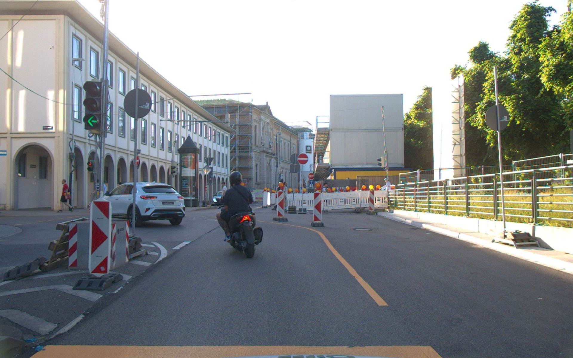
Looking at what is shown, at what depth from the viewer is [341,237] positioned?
13.4 meters

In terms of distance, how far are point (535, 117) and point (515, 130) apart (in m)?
1.35

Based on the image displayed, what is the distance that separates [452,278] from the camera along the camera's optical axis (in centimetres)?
768

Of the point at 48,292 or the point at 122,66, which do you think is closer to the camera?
the point at 48,292

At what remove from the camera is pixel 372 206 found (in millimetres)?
26662

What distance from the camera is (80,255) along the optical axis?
8.19 m

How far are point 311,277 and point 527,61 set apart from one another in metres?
21.3

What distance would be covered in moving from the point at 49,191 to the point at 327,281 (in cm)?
3089

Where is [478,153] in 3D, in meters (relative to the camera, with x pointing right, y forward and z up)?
(12.55, 32.27, 1.45)

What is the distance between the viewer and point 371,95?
1573 inches

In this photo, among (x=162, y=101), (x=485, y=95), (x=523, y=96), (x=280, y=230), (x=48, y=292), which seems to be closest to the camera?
(x=48, y=292)

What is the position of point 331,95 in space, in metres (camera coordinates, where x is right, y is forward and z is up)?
(3.32, 40.08, 6.38)

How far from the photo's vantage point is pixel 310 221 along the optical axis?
19.7 m

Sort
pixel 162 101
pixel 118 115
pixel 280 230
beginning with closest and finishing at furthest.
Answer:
1. pixel 280 230
2. pixel 118 115
3. pixel 162 101

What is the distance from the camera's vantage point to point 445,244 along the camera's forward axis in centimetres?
1199

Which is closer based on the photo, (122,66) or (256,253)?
(256,253)

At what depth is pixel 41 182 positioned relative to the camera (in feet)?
105

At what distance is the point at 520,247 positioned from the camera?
10.5m

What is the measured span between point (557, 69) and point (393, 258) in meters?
13.4

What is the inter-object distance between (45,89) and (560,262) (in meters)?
28.2

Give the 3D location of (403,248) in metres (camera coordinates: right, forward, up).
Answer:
(2.60, 11.16, -1.61)

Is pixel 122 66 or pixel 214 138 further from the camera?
pixel 214 138

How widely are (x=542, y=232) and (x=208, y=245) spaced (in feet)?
24.9
